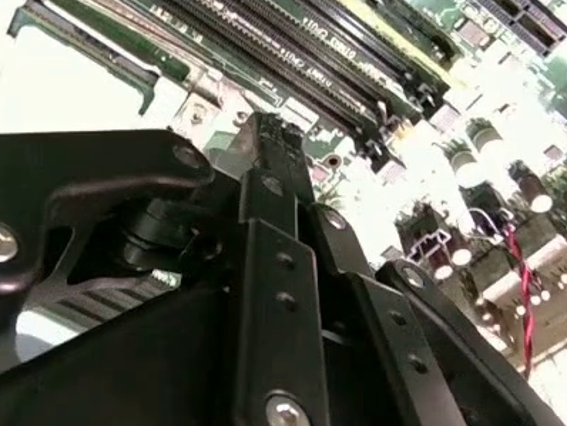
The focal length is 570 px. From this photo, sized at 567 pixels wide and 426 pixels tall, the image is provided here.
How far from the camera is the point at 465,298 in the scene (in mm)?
202

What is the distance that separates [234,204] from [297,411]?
0.203 feet

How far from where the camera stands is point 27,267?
7.1cm

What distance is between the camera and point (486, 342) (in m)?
0.121

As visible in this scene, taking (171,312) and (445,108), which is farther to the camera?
(445,108)

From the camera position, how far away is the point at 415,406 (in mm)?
82

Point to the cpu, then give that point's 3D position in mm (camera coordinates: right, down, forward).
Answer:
[63, 87], at (-64, -36, 160)

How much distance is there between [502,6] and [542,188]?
0.200ft

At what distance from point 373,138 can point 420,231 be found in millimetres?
42

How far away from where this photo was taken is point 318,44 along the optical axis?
0.162m

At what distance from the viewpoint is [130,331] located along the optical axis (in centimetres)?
7.6

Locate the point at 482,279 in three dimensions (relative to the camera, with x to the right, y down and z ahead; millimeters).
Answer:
(69, 24, 204)

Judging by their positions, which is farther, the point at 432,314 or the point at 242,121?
the point at 242,121

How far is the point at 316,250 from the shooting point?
121 millimetres

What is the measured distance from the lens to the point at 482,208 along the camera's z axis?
0.621ft

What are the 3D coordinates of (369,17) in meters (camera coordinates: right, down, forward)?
(0.023, -0.052, 0.159)

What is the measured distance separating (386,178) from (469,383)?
0.072 m

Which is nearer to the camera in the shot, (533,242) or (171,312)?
(171,312)
